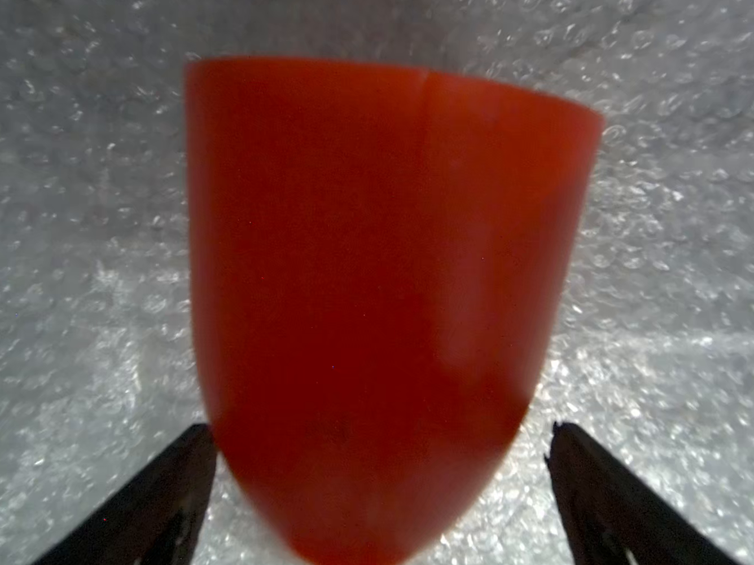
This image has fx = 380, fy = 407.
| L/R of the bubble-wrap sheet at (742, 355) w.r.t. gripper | right |
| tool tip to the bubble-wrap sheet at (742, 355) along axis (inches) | 1.6 |
